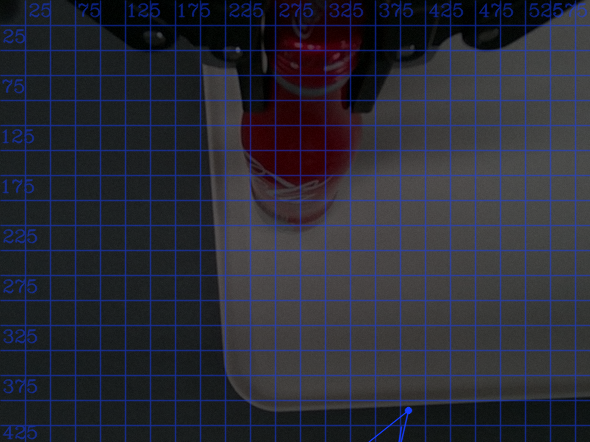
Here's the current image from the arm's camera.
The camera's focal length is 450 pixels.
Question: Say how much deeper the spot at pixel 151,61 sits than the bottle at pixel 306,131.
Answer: approximately 14 cm

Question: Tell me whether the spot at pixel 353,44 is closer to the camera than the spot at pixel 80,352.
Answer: yes

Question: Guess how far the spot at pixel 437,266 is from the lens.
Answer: approximately 28 cm

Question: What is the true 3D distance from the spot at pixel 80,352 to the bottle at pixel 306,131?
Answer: approximately 23 cm

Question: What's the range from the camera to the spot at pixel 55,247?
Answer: approximately 29 cm

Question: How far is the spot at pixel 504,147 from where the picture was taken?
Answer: approximately 28 cm

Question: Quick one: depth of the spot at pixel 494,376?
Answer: approximately 28 cm

